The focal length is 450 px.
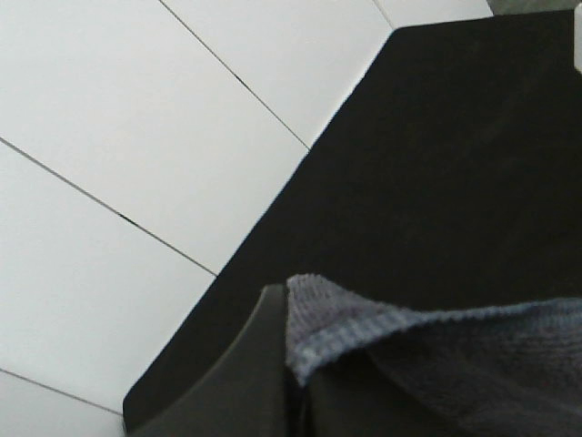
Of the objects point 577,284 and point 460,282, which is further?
point 460,282

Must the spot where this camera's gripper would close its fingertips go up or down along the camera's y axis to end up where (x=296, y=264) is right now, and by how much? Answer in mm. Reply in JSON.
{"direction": "down", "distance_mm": 109}

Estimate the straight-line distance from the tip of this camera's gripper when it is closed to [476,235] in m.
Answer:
0.651

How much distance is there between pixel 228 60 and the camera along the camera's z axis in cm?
103.8

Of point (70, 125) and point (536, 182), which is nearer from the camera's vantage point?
point (536, 182)

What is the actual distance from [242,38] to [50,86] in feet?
1.383

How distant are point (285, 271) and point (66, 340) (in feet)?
1.565

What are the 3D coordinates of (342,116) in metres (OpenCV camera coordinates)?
(0.138, -0.212, 1.167)

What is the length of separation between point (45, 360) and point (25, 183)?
0.368 meters

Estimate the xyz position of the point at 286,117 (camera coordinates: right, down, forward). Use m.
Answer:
(-0.006, -0.207, 1.148)

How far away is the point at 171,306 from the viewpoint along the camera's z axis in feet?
3.485

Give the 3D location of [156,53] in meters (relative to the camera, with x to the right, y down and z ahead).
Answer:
(-0.278, -0.306, 0.951)

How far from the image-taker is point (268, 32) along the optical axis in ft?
3.533

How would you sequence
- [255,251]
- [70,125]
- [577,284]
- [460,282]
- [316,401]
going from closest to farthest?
[316,401] → [577,284] → [460,282] → [70,125] → [255,251]

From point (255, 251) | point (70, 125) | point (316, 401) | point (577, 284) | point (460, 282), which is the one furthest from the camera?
point (255, 251)

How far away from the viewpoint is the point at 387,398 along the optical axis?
2.69 inches

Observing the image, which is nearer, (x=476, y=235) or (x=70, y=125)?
(x=476, y=235)

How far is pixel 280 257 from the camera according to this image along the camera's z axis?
1008 mm

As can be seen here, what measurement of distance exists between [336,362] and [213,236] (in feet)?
3.401

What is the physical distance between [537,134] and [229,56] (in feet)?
2.160

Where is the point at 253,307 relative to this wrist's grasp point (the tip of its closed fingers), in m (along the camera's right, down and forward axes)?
(-0.077, 0.202, 0.848)

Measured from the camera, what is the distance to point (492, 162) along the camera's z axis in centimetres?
75.9

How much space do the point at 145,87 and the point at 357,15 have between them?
606 mm

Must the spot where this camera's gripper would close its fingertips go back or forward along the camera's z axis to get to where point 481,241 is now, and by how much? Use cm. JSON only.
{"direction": "forward", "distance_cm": 56.9}

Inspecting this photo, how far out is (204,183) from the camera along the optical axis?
106.2 cm

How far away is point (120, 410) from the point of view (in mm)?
1047

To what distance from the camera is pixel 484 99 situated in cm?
85.5
